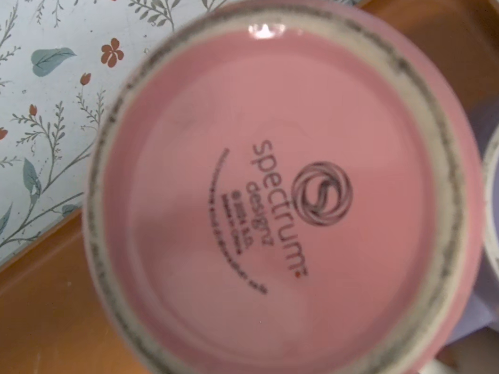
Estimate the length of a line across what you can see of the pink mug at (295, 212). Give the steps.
Real size ≈ 8.0 cm
Opposite edges: (88, 164), (479, 255)
Size in the image = sqrt((479 - 88)^2 + (255 - 164)^2) = 401 px
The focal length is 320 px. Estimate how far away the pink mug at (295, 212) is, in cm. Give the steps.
Depth = focal length * real size / size in the image = 320 * 8.0 / 401 = 6.4 cm
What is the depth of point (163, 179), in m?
0.068
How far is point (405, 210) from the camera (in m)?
0.060
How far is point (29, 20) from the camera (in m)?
0.215
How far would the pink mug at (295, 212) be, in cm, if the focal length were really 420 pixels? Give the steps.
Depth = focal length * real size / size in the image = 420 * 8.0 / 401 = 8.4 cm
